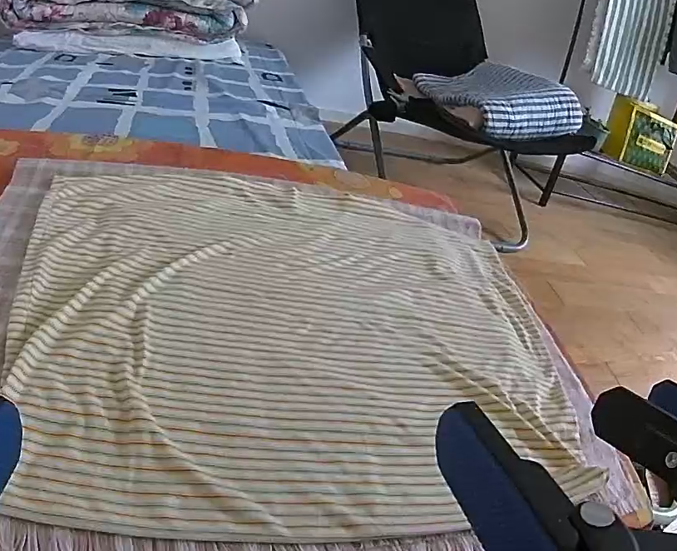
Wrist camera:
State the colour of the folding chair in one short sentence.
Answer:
The folding chair is black.
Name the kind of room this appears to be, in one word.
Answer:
Bedroom
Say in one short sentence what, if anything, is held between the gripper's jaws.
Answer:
Nothing can be seen held between the gripper's jaws.
From the camera, how far is pixel (192, 379), in metres? Leave out the unit.
Answer:
0.385
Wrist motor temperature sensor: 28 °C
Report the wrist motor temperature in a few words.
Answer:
28 °C
